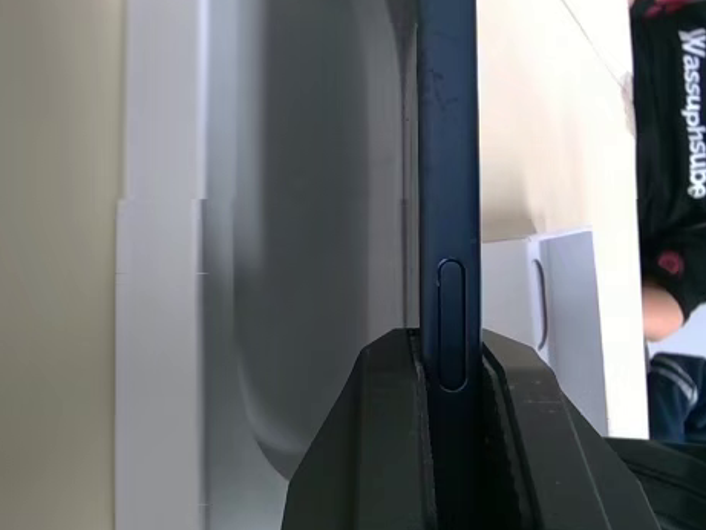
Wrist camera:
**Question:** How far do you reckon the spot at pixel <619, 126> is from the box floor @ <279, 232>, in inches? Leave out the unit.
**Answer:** 17.9

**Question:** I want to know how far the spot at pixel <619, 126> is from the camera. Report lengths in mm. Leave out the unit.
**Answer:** 496

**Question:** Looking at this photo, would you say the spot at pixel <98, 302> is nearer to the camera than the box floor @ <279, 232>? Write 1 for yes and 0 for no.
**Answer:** 1

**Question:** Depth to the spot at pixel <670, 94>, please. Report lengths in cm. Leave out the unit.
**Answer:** 86.7

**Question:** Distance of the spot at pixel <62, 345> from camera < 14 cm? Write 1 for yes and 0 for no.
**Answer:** 1

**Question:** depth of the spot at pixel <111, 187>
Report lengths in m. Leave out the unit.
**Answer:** 0.097

